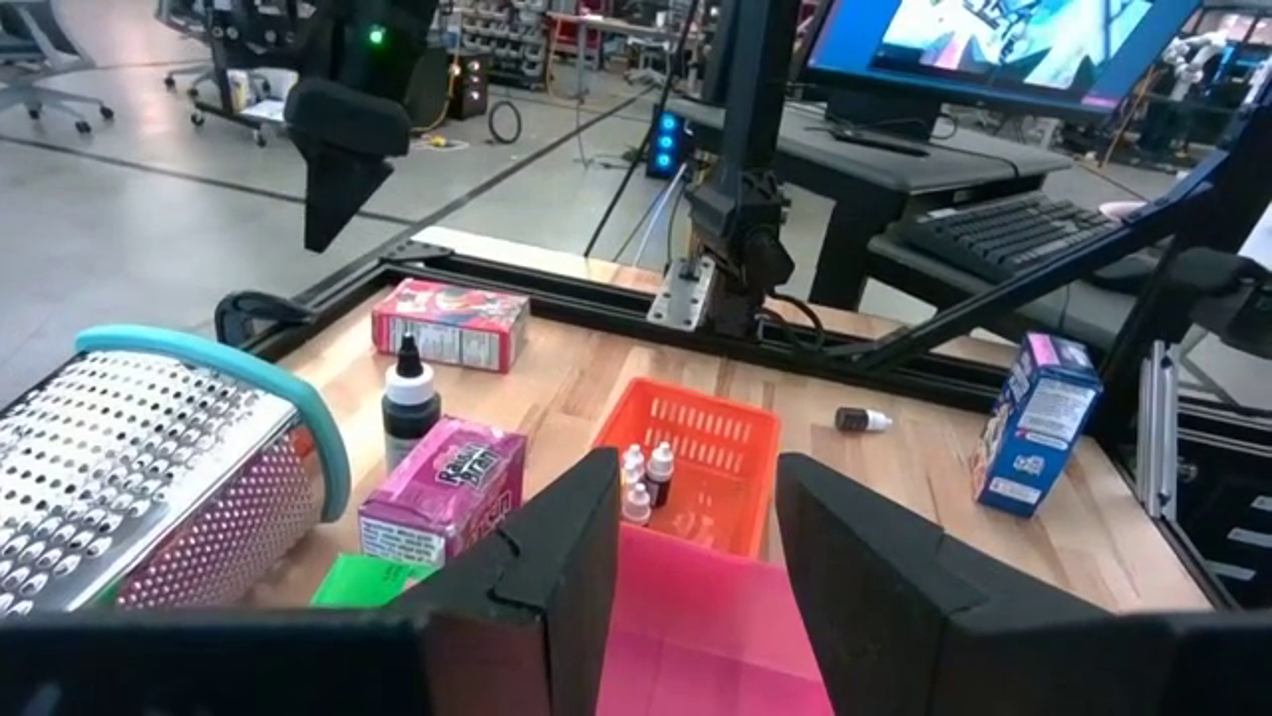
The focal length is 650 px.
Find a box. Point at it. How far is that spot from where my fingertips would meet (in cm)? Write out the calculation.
Where the fingertips would meet: pixel (701, 477), depth: about 11.0 cm
Box: pixel (1048, 394), depth: about 44.7 cm
Ahead = object depth - fingertip depth = 44.7 - 11.0 = 33.7 cm
Right of the fingertips: about 27.4 cm
Down from the fingertips: about 0.2 cm
Total distance = sqrt(ahead^2 + right^2 + down^2) = sqrt(33.7^2 + 27.4^2 + 0.2^2) = 43.4 cm
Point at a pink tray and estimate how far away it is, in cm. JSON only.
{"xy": [708, 653], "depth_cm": 35.3}
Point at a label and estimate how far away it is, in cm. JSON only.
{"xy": [408, 545], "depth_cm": 24.5}
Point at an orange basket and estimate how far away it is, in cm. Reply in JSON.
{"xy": [722, 434], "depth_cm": 47.7}
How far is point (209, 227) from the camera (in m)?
2.781
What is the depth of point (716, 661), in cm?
35.0
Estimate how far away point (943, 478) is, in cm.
52.2
